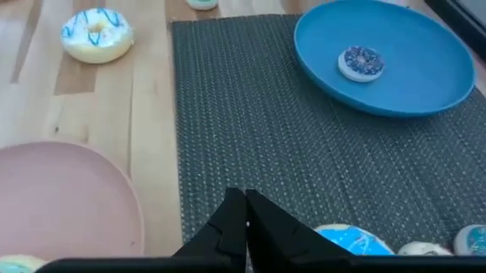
<question>Can you tell how far the tiny purple donut is from the camera? [metres] No need to be exact.</question>
<answer>The z-distance from the camera to the tiny purple donut is 0.32 m.</answer>
<question>Is the breadth of the tiny purple donut smaller than 0.09 m?</question>
<answer>Yep</answer>
